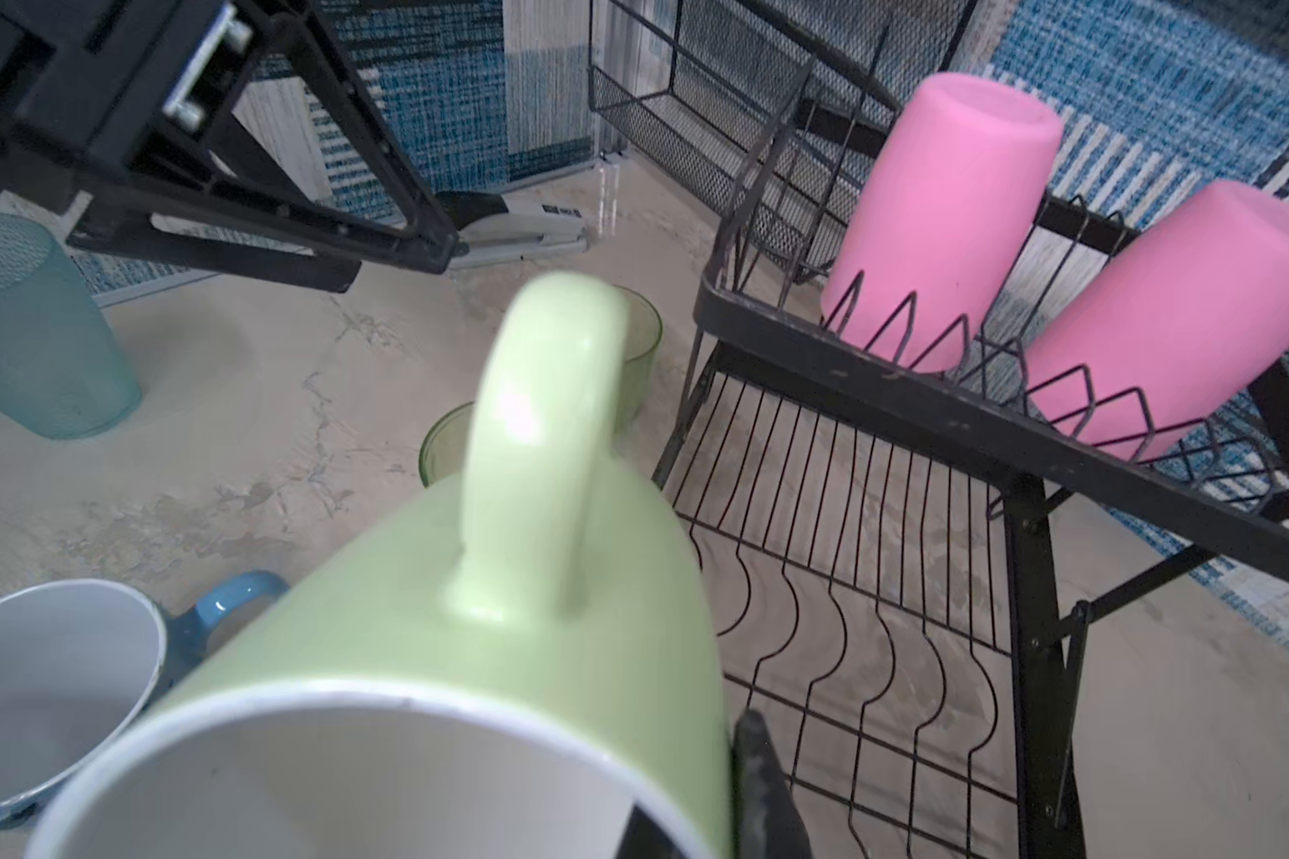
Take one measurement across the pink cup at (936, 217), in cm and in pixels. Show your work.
Actual size: about 7.1 cm
Opposite edges: (865, 185), (1017, 254)
Size in the image = sqrt((1017 - 865)^2 + (254 - 185)^2) = 167 px
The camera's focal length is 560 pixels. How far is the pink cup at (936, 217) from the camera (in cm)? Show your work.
Depth = focal length * actual size / size in the image = 560 * 7.1 / 167 = 23.8 cm
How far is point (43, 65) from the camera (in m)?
0.115
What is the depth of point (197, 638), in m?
0.252
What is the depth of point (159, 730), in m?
0.060
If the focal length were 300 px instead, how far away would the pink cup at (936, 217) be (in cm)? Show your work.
Depth = focal length * actual size / size in the image = 300 * 7.1 / 167 = 12.8 cm
